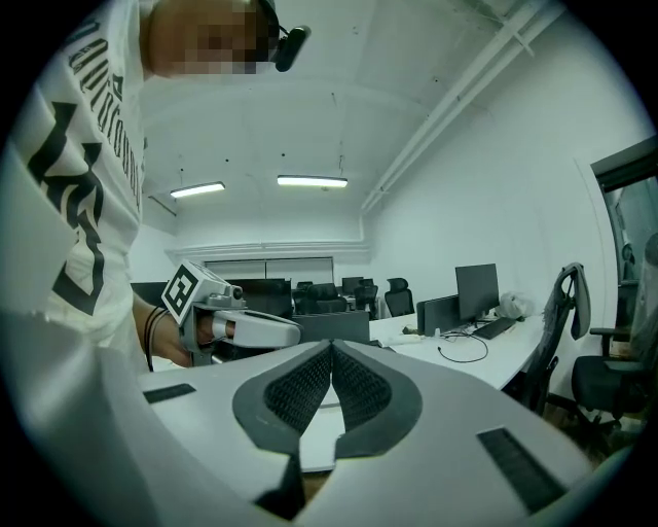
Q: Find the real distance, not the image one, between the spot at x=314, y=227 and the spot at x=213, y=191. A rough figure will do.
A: roughly 272 cm
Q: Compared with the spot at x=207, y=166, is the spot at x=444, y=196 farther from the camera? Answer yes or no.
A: no
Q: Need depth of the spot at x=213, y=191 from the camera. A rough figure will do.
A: roughly 310 cm
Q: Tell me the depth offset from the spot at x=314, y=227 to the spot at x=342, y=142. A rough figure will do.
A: roughly -151 cm
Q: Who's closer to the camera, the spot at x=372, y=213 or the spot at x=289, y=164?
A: the spot at x=289, y=164
